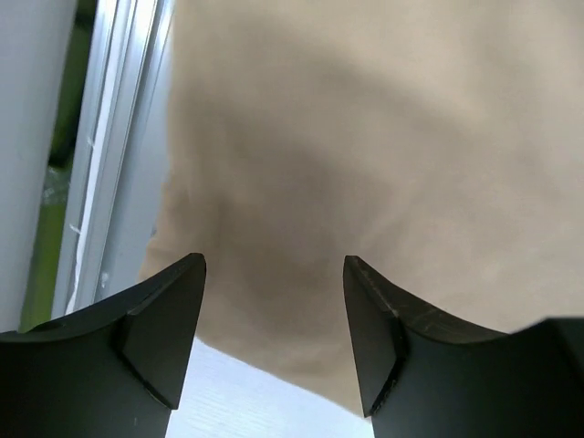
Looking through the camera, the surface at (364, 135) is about 16.2 centimetres away.
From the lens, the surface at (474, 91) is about 14.7 centimetres away.
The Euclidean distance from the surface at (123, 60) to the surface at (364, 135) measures 13.2 centimetres.
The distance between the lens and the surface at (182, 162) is 18.4 centimetres.
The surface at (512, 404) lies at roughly 4.3 centimetres from the camera.
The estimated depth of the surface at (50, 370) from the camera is 5.5 centimetres.
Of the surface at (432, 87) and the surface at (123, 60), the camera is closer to the surface at (432, 87).
